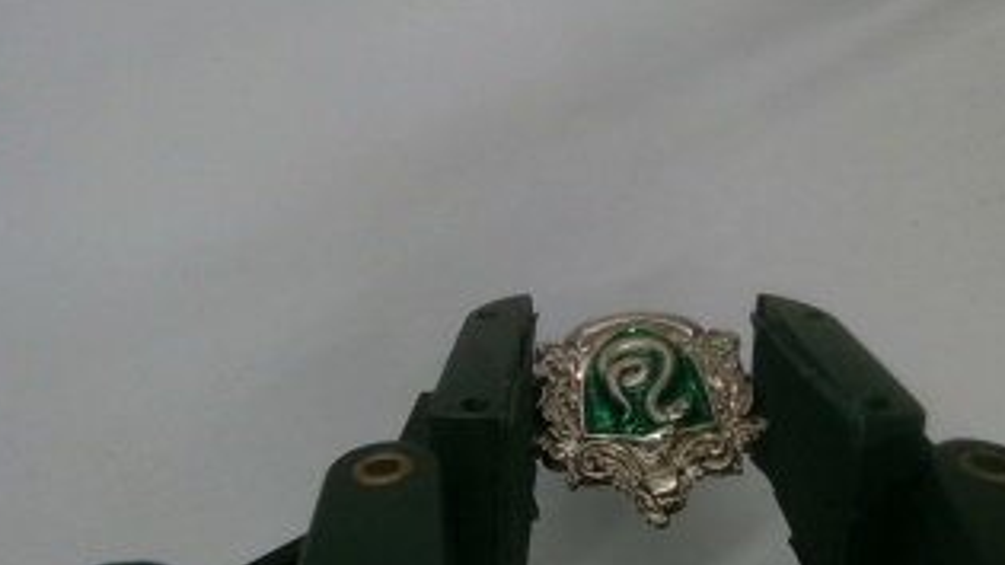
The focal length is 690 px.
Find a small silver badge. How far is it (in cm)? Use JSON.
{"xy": [642, 410], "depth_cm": 8.6}
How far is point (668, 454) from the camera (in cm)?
8.3
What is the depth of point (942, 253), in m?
0.16
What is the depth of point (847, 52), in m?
0.19
